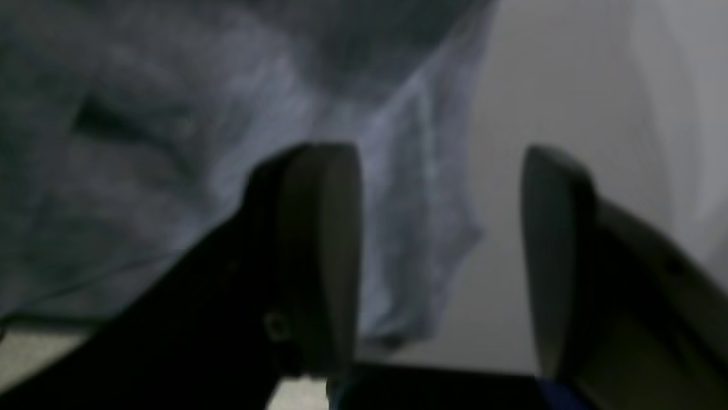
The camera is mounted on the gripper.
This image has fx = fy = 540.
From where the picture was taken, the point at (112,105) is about 18.1 cm away.
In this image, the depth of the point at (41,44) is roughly 17.5 cm.
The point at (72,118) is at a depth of 18.2 cm.
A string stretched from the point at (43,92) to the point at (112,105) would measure 1.9 cm.
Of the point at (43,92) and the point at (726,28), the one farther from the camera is the point at (726,28).
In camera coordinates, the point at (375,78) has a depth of 19.5 cm.
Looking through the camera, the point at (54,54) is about 17.6 cm away.
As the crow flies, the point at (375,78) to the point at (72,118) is 9.5 cm.
